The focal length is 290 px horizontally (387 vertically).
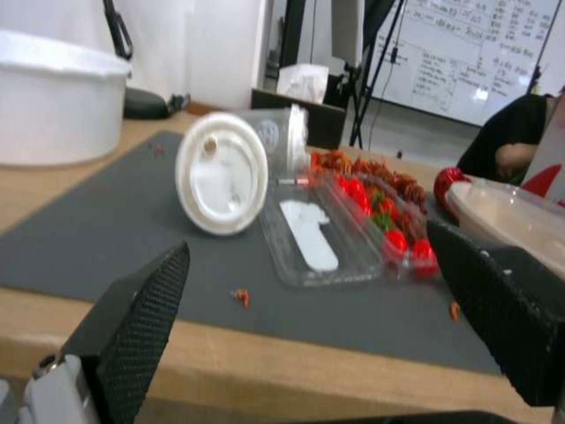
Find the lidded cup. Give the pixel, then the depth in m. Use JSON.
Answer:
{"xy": [220, 174], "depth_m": 0.272}

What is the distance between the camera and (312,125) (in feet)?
2.236

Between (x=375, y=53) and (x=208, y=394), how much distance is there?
2.506 meters

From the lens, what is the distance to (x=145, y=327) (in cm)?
8.4

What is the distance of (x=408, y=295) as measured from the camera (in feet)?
0.879

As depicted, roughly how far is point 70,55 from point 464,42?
107.70 inches

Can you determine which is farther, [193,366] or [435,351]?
[435,351]

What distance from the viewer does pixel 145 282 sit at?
8.7 cm

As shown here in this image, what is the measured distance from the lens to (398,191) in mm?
494

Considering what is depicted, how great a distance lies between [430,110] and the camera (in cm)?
247.3

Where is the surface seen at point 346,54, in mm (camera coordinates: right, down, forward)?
(299, -548, 1310)

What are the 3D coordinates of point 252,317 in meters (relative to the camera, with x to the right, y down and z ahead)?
(-0.021, 0.058, 0.215)

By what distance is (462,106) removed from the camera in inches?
97.26

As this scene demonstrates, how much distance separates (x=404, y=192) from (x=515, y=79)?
274.2 centimetres

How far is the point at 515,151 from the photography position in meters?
1.509

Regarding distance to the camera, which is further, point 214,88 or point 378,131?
point 378,131

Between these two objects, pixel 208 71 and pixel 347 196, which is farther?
pixel 208 71

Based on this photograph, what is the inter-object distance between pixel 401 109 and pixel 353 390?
9.051 feet
